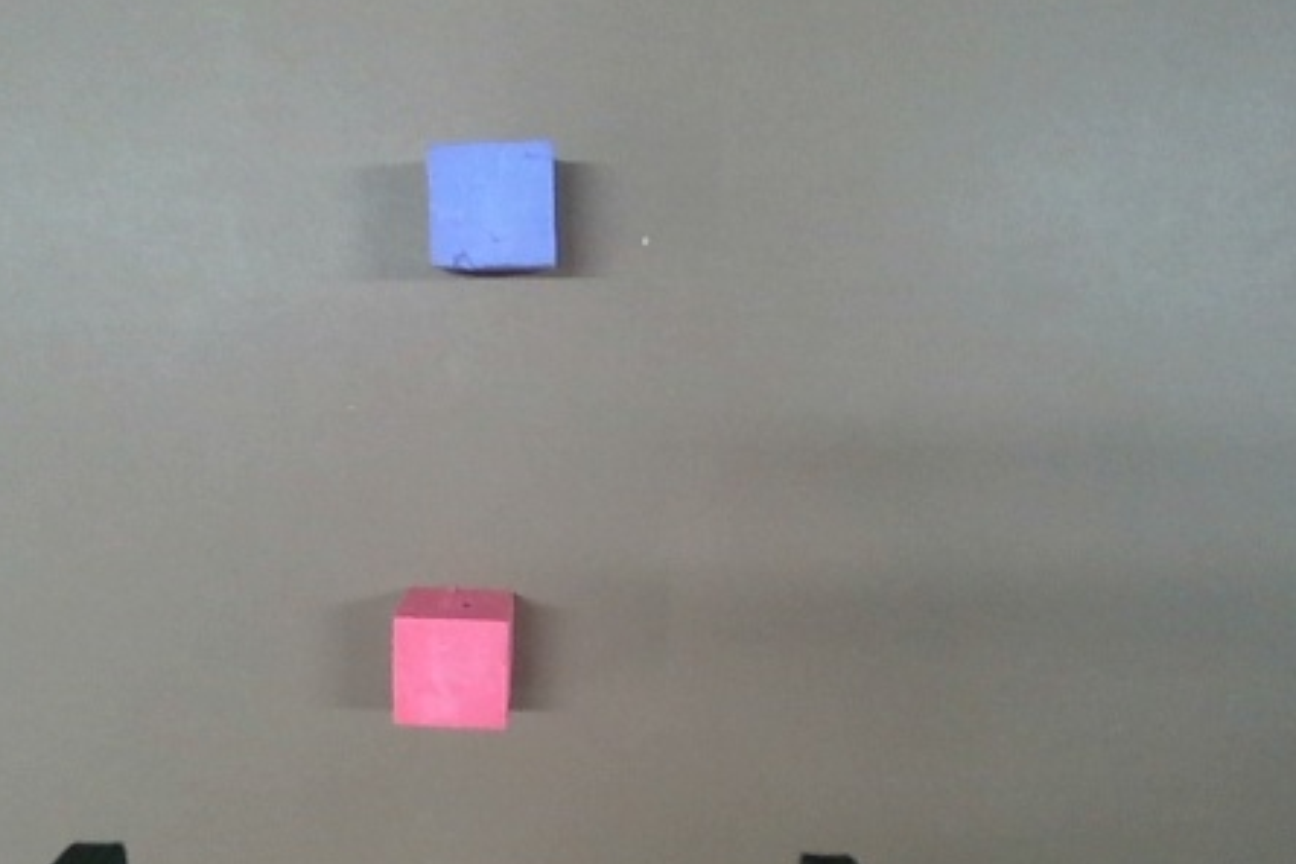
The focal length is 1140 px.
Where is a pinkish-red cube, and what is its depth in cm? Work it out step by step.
Location: (453, 661)
Endpoints: (453, 588), (453, 728)
Apparent size = 728 - 588 = 140 px
True size ~ 7.7 cm
Depth = focal length * true size / apparent size = 1140 * 7.7 / 140 = 62.7 cm
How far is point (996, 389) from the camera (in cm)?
61.8
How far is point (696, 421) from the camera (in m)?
0.62
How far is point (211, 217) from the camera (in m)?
0.61
